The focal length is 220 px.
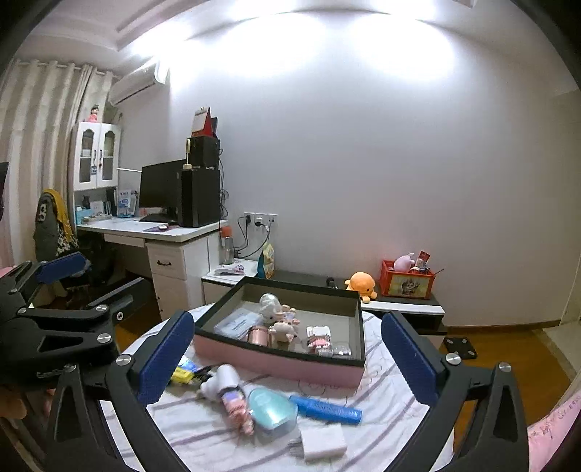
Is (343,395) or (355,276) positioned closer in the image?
(343,395)

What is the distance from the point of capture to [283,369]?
0.302 meters

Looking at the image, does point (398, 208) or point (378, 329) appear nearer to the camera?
point (378, 329)

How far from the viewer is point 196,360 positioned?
32.5cm

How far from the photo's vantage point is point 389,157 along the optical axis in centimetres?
122.0

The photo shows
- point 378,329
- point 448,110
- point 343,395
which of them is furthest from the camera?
point 448,110

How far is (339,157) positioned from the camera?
1.302m

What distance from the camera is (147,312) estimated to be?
1.549 meters

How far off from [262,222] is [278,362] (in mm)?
1281

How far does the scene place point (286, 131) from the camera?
133.7 centimetres

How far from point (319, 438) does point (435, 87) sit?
1857mm

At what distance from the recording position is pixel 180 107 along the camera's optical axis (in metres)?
1.468

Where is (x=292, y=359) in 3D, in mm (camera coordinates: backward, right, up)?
(-294, 10, -158)

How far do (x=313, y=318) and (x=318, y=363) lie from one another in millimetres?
188

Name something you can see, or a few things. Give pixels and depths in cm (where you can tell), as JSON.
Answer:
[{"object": "table", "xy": [381, 428], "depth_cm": 20.1}, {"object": "comb", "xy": [326, 408], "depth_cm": 23.8}, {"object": "desk", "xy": [124, 226]}, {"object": "box", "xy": [279, 367], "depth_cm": 30.3}, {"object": "block", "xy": [322, 443]}, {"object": "case", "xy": [272, 406], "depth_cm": 22.7}]

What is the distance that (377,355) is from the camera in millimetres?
349

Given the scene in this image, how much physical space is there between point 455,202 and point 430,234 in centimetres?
30.0

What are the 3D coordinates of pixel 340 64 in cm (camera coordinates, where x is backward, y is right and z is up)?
(-111.5, 37.5, 127.3)
